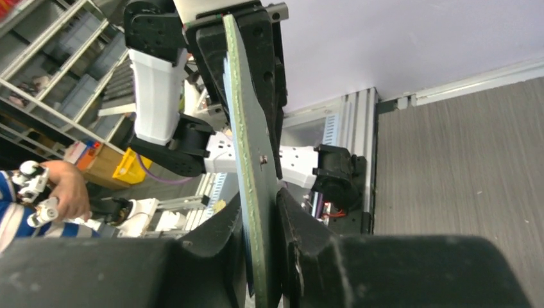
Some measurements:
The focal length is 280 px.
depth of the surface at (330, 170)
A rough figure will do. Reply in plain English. Looks like 47 centimetres.
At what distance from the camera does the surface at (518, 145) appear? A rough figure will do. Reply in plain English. Estimated at 45 centimetres.
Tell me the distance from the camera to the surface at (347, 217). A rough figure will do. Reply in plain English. I'd estimate 55 centimetres.
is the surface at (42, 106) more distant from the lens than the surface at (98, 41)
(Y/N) N.
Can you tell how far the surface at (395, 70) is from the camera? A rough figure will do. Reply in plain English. I'd estimate 66 centimetres.
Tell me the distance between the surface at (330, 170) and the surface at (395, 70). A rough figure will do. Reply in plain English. Roughly 35 centimetres in a straight line.
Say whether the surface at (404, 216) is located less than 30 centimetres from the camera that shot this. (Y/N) N.
